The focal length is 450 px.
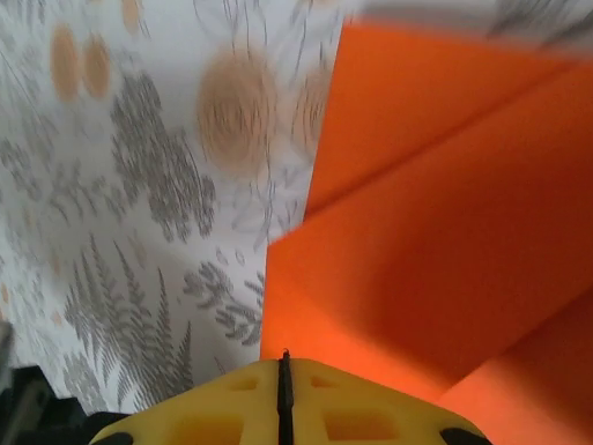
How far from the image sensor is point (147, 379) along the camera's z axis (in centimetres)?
22.1

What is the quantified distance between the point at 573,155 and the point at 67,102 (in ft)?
0.799

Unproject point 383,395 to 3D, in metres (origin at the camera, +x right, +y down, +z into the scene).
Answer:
(0.014, 0.028, 0.074)

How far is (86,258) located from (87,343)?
5.8 cm

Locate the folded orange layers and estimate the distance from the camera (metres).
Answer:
(461,220), 0.088 metres

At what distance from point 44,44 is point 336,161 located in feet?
0.737

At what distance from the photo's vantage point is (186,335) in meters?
0.188

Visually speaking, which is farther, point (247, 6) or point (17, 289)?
point (17, 289)

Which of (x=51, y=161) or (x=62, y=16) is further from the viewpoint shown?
(x=51, y=161)

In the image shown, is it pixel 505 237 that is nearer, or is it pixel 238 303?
pixel 505 237

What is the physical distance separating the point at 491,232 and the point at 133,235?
0.546 ft

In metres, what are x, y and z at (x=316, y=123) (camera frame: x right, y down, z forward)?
(0.005, -0.027, 0.121)

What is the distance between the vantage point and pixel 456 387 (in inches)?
3.97

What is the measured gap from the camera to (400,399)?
0.073 meters

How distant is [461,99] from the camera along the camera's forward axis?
9.0 centimetres

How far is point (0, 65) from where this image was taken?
31.8cm

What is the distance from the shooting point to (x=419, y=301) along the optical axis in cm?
9.9

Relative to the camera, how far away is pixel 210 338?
0.175 metres
